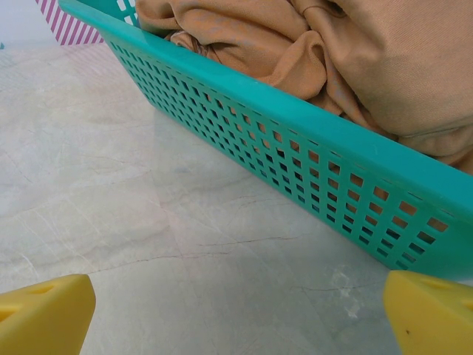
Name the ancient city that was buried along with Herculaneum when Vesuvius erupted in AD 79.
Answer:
Pompeii
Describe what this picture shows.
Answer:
A teal basket with holes in its side holds crumpled brown fabric on a pale, marble-like surface, with two yellow gripper fingers at the bottom edge.
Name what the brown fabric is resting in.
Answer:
a teal plastic basket
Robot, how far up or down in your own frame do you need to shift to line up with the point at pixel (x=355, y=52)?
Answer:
Up by 0.067 m
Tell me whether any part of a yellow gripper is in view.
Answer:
Yes, yellow gripper fingers show at the bottom corners.
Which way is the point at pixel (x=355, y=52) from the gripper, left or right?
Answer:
Right
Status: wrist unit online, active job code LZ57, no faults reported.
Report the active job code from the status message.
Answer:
The active job code is LZ57.
